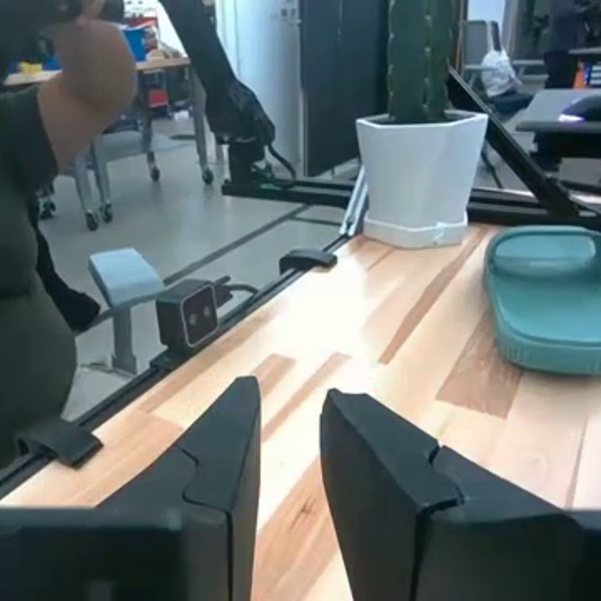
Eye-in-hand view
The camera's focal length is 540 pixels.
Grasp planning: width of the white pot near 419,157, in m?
0.12 meters
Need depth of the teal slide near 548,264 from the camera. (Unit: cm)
50 centimeters
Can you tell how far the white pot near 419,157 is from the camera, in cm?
59 centimeters
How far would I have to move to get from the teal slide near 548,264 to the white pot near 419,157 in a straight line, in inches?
7 inches
